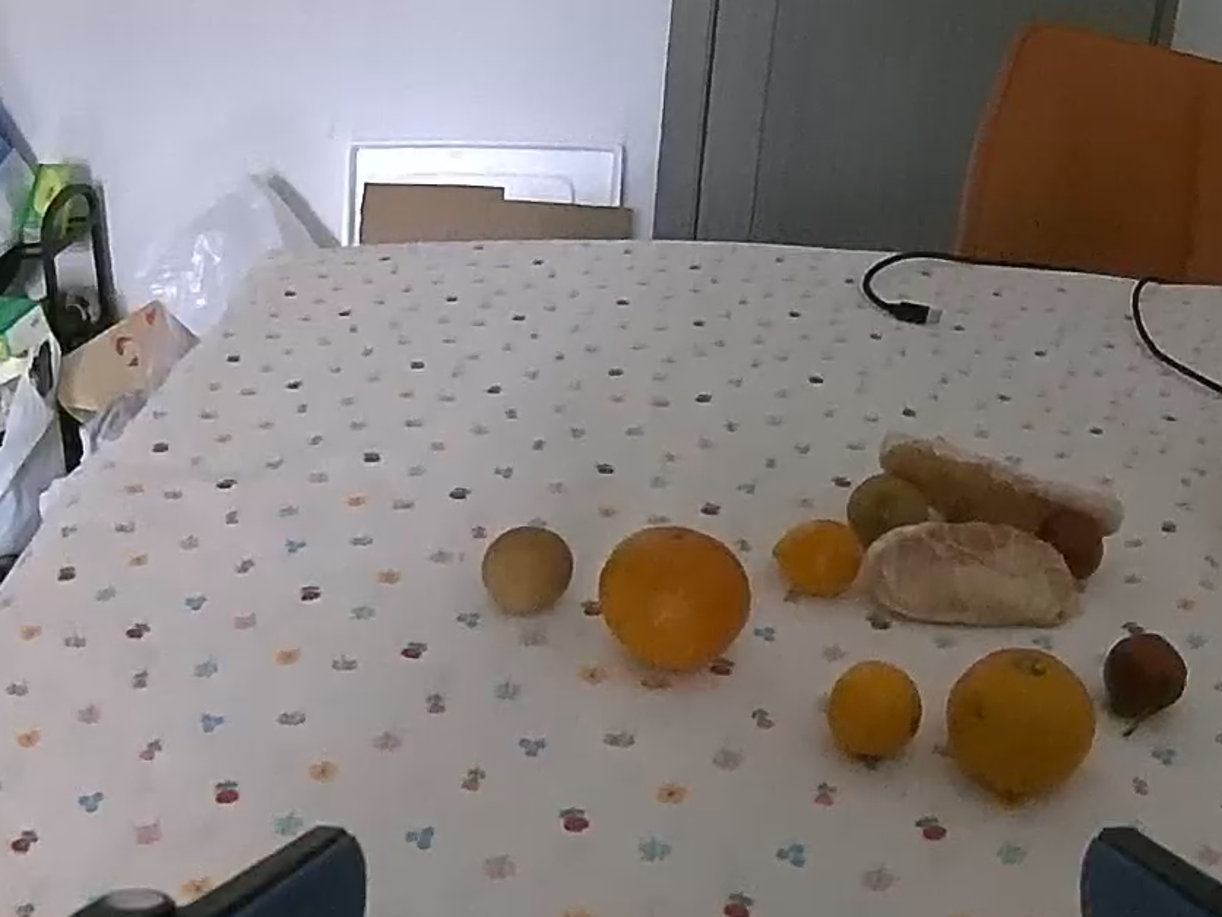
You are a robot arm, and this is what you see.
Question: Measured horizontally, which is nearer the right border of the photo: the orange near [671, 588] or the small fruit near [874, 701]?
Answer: the small fruit

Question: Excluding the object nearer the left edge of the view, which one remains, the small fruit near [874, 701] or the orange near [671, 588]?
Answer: the small fruit

